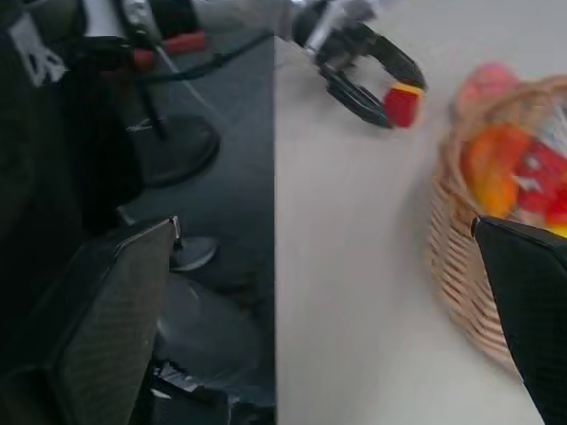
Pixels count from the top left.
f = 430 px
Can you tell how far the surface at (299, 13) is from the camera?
40.9 cm

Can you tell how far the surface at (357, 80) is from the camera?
48.6 cm

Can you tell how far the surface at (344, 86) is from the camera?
41.3 cm

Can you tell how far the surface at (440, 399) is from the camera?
25.8 cm

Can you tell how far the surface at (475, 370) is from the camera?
26.5 cm

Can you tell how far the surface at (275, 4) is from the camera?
40.6 cm

